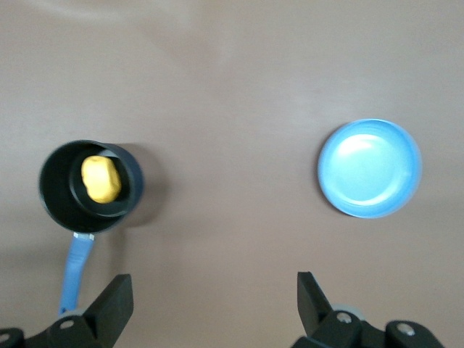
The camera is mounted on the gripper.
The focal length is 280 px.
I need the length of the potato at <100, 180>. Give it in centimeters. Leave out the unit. 9.5
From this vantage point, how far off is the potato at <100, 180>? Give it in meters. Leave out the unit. 0.531
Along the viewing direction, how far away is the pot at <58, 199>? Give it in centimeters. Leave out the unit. 54.6
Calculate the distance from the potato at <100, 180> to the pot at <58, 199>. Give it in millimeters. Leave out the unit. 100
